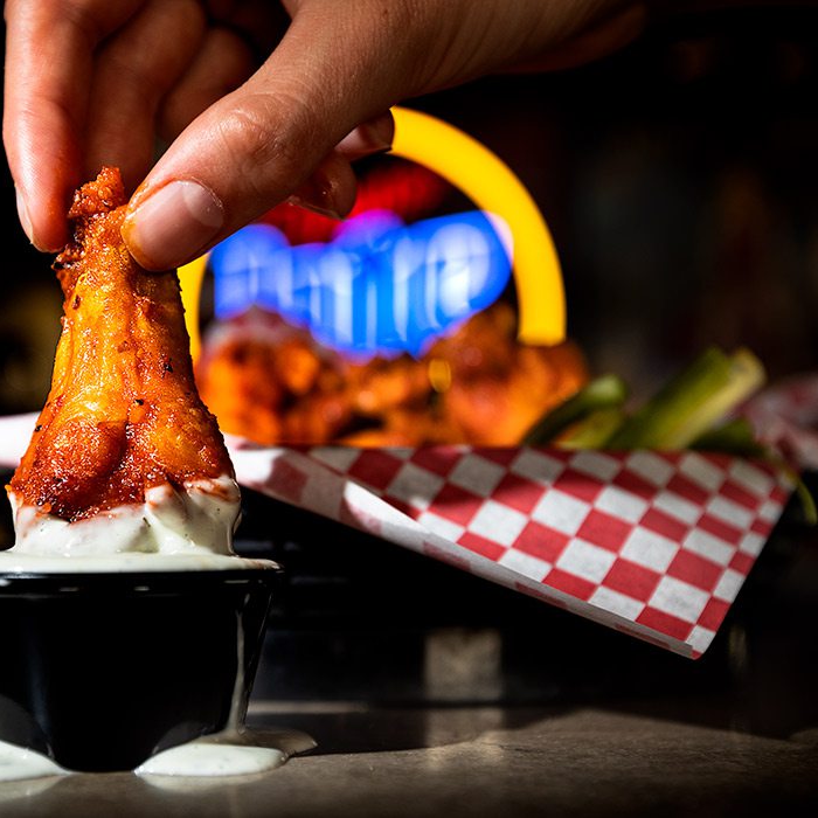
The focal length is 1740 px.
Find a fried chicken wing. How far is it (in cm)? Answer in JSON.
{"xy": [117, 379], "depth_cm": 35.3}
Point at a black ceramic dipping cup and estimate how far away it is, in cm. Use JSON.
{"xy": [104, 657], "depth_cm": 32.5}
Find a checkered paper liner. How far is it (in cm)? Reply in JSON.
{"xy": [510, 500], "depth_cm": 40.2}
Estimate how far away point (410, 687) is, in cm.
41.9
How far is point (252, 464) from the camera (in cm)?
39.7
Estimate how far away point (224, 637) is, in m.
0.333
